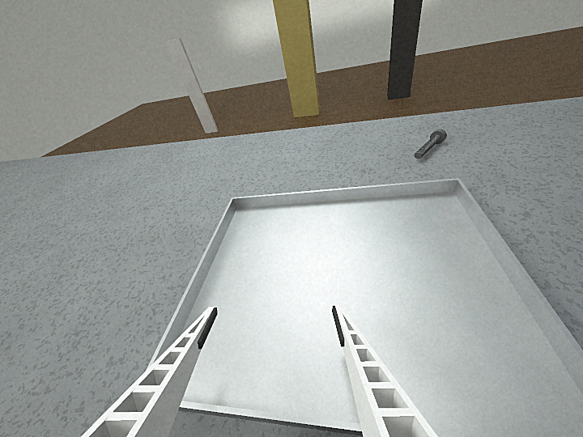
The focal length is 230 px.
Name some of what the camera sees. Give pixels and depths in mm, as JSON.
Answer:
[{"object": "tray", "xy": [400, 299], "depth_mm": 143}, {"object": "bolt", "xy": [435, 138], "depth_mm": 257}]

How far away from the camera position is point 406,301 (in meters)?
0.142

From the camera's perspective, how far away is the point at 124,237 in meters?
0.252

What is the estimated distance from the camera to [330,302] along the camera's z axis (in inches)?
5.92

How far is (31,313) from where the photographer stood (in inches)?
7.77

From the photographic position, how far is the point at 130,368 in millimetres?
147

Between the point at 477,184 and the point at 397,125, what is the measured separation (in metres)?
0.153

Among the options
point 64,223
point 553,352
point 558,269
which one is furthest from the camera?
point 64,223

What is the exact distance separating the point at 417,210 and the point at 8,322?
13.93 inches

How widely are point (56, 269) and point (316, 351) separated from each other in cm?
27.1

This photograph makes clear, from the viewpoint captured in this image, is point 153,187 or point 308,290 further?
point 153,187

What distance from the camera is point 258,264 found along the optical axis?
0.185 m

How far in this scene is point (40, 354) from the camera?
0.547 feet

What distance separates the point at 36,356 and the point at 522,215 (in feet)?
1.207

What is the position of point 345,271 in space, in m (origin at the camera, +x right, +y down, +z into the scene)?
(0.038, 0.037, 0.165)

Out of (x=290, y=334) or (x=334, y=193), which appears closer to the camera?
(x=290, y=334)

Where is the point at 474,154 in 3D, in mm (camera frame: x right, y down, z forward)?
(189, -66, 241)

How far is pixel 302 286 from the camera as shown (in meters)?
0.163
